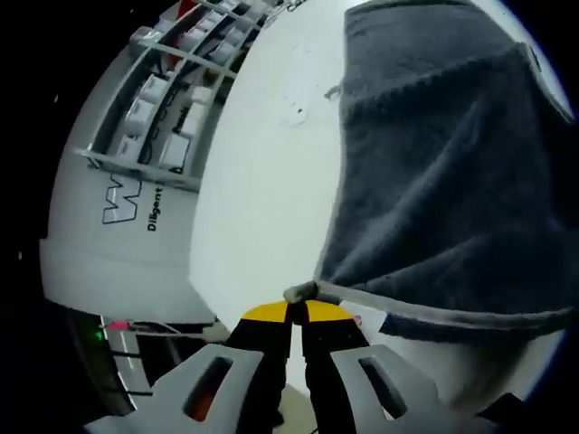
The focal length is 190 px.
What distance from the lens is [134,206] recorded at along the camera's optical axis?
1.690 metres

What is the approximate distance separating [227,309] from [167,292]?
2.052 m

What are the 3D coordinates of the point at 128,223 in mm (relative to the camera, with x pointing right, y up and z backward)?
(-1911, -87, -1627)

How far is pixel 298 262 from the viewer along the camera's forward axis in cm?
27.1

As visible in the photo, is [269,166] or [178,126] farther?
[178,126]

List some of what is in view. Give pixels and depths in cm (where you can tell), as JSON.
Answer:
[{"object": "white table", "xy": [261, 199], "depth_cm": 36.9}, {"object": "dark grey terry towel", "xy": [442, 171]}]

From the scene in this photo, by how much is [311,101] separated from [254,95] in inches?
12.99

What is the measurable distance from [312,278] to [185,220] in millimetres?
2303

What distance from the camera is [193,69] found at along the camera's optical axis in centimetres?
202.0

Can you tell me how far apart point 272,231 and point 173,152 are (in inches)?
79.55

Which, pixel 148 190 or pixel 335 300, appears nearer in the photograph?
pixel 335 300

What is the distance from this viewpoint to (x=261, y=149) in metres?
0.409

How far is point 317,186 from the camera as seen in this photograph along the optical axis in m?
0.269

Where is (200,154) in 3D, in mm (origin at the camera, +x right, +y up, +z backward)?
(-1193, 803, -2199)

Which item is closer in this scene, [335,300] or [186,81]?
[335,300]

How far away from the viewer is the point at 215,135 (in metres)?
0.781

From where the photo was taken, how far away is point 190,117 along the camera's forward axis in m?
1.839

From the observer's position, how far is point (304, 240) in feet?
0.882
